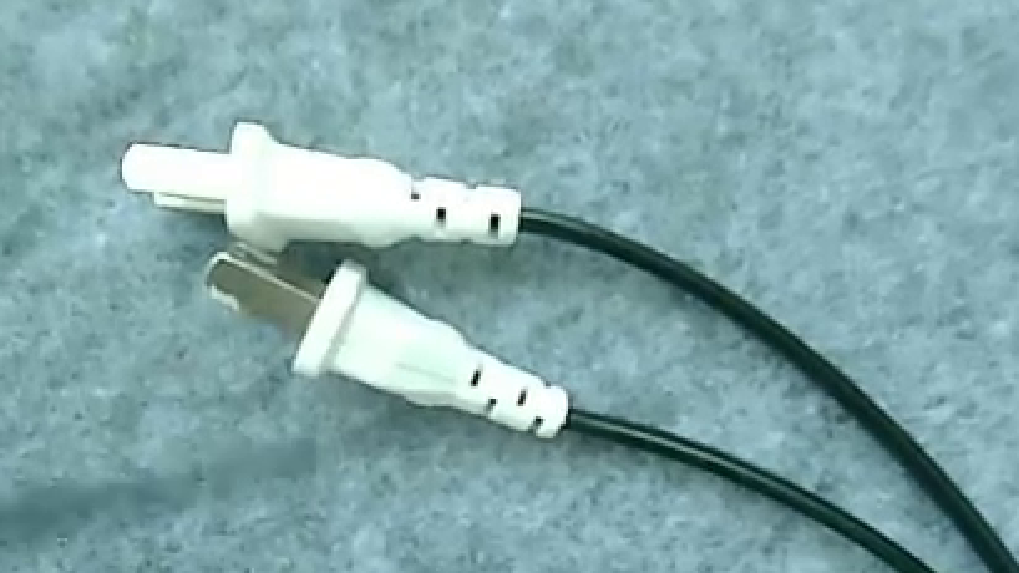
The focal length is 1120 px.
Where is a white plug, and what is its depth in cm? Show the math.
Pixel: (277, 190)
Endpoints: (124, 152), (476, 243)
Apparent span = sqrt((476 - 124)**2 + (243 - 152)**2) = 364 px
Physical span ~ 4.8 cm
Distance = focal length * physical span / apparent span = 1120 * 4.8 / 364 = 14.8 cm
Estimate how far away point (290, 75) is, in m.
0.161
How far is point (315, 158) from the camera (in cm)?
14.5
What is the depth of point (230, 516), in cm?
17.1
